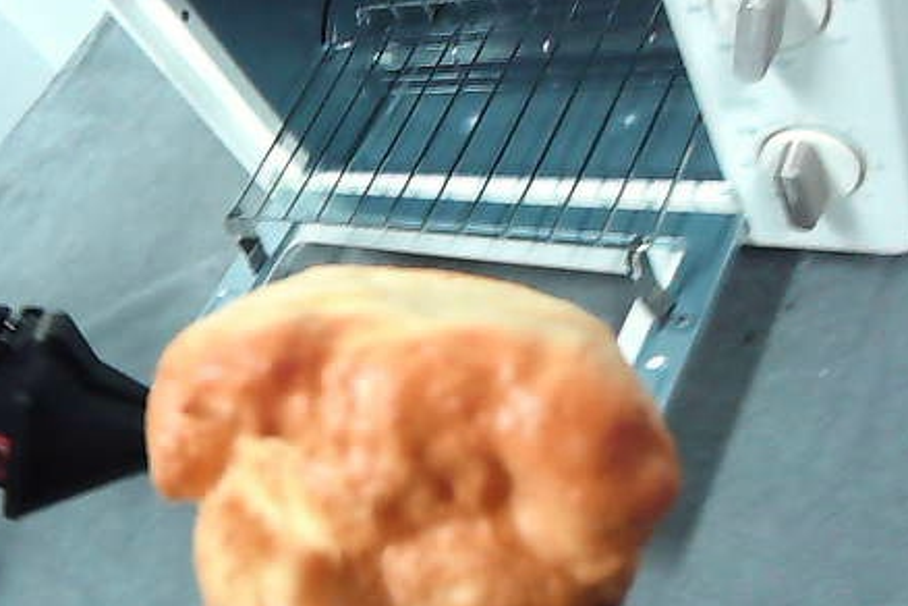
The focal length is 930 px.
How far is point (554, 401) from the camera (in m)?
0.084
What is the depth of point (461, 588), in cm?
8.3
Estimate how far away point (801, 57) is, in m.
0.307
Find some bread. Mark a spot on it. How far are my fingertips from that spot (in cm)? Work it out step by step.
Where the fingertips would meet: pixel (412, 585), depth ≈ 12.3 cm
Bread: pixel (426, 457), depth ≈ 8.3 cm
Forward = object depth − fingertip depth = 8.3 − 12.3 = -4.0 cm
Right of the fingertips ≈ 0.1 cm
Down from the fingertips ≈ -2.1 cm
Total distance = √(forward² + right² + down²) = √((-4.0)² + 0.1² + (-2.1)²) = 4.5 cm
